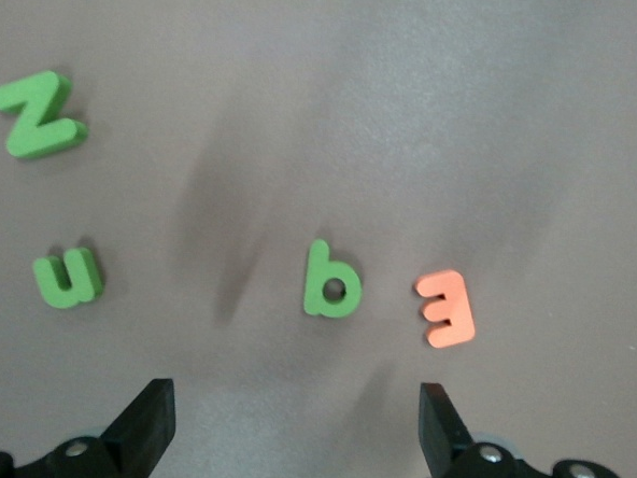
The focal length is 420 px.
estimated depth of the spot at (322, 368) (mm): 193
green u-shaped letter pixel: (68, 276)
